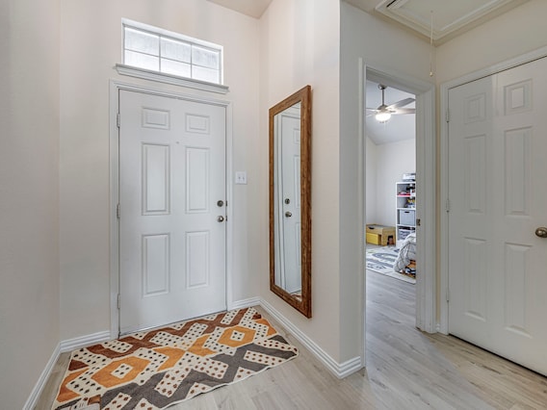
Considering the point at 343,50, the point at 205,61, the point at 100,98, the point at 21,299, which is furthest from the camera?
the point at 205,61

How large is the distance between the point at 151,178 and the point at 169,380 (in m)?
1.51

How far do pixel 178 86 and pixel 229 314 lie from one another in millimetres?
2174

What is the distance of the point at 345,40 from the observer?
1.64 metres

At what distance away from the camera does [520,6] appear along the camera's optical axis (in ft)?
5.48

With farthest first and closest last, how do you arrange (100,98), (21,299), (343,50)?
(100,98) → (343,50) → (21,299)

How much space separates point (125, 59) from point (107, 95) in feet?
1.26

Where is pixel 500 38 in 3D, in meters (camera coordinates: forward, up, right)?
(1.78, 1.16, 1.59)

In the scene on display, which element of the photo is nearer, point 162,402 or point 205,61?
point 162,402

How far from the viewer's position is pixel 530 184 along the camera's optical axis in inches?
65.1

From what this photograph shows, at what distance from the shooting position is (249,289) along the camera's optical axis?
2.67 metres

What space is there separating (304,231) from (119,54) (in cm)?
207

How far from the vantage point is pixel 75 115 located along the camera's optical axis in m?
1.95

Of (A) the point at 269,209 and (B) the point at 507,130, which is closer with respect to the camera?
(B) the point at 507,130

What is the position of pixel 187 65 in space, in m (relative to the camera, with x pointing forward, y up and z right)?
(2.42, 1.31, -0.81)

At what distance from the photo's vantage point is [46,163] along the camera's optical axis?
1.68m

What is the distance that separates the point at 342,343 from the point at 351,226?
29.8 inches

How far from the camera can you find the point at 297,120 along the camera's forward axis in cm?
204

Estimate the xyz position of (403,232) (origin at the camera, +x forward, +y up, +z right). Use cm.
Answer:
(618, -66, 314)

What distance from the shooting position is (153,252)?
2227 mm

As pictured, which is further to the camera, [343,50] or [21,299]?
[343,50]

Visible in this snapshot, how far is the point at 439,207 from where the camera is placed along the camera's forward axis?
7.04 ft

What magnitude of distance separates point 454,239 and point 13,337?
2.86 meters
